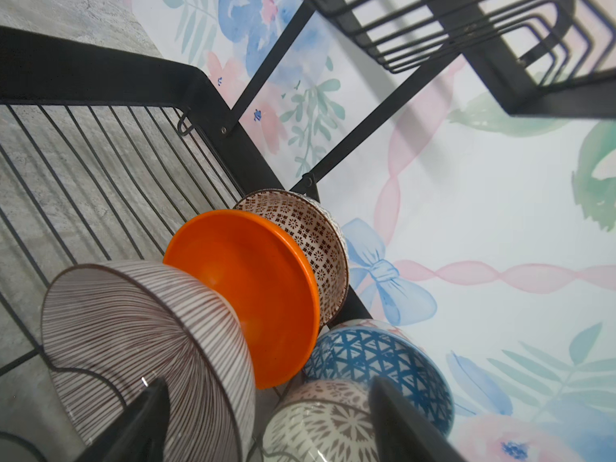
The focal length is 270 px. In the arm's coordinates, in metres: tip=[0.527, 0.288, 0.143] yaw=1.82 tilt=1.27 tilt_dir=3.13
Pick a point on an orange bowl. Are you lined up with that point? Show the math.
Orange bowl: at (251, 290)
Spot straight below the gripper: (249, 399)
Gap right in the image ~ 0.032 m
Gap up in the image ~ 0.077 m
Image right, in the arm's axes = (cos(yaw), sin(yaw)) = (cos(1.82), sin(1.82)) = (-0.247, 0.969)
Image up, in the arm's axes = (-sin(yaw), cos(yaw)) = (-0.969, -0.247)
Move = gap right * image right + gap up * image up = 0.032 * (-0.247, 0.969) + 0.077 * (-0.969, -0.247) = (-0.083, 0.012) m
Target = tip + move = (0.527, 0.288) + (-0.083, 0.012) = (0.444, 0.300) m
Distance to move = sqrt((-0.083)**2 + 0.012**2) = 0.084 m
Lined up (within 0.02 m)? 0.084 >= 0.02, so no
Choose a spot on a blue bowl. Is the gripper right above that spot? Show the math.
Blue bowl: at (373, 357)
Spot straight below the gripper: (249, 399)
Gap right in the image ~ 0.185 m
Gap up in the image ~ 0.064 m
Image right, in the arm's axes = (cos(yaw), sin(yaw)) = (cos(1.82), sin(1.82)) = (-0.247, 0.969)
Image up, in the arm's axes = (-sin(yaw), cos(yaw)) = (-0.969, -0.247)
Move = gap right * image right + gap up * image up = 0.185 * (-0.247, 0.969) + 0.064 * (-0.969, -0.247) = (-0.108, 0.163) m
Target = tip + move = (0.527, 0.288) + (-0.108, 0.163) = (0.419, 0.451) m
Distance to move = sqrt((-0.108)**2 + 0.163**2) = 0.196 m
Lined up (within 0.02 m)? 0.196 >= 0.02, so no
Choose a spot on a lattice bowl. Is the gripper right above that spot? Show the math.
Lattice bowl: at (322, 431)
Spot straight below the gripper: (249, 399)
Gap right in the image ~ 0.131 m
Gap up in the image ~ 0.007 m, ignoring height (the point only appears below the landing spot because of the viewpoint)
Image right, in the arm's axes = (cos(yaw), sin(yaw)) = (cos(1.82), sin(1.82)) = (-0.247, 0.969)
Image up, in the arm's axes = (-sin(yaw), cos(yaw)) = (-0.969, -0.247)
Move = gap right * image right + gap up * image up = 0.131 * (-0.247, 0.969) + 0.007 * (-0.969, -0.247) = (-0.039, 0.125) m
Target = tip + move = (0.527, 0.288) + (-0.039, 0.125) = (0.488, 0.413) m
Distance to move = sqrt((-0.039)**2 + 0.125**2) = 0.131 m
Lined up (within 0.02 m)? 0.131 >= 0.02, so no
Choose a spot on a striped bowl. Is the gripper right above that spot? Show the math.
Striped bowl: at (138, 331)
Spot straight below the gripper: (249, 399)
Gap right in the image ~ -0.027 m
Gap up in the image ~ 0.042 m
Image right, in the arm's axes = (cos(yaw), sin(yaw)) = (cos(1.82), sin(1.82)) = (-0.247, 0.969)
Image up, in the arm's axes = (-sin(yaw), cos(yaw)) = (-0.969, -0.247)
Move = gap right * image right + gap up * image up = -0.027 * (-0.247, 0.969) + 0.042 * (-0.969, -0.247) = (-0.034, -0.037) m
Target = tip + move = (0.527, 0.288) + (-0.034, -0.037) = (0.493, 0.251) m
Distance to move = sqrt((-0.034)**2 + (-0.037)**2) = 0.050 m
Lined up (within 0.02 m)? 0.050 >= 0.02, so no
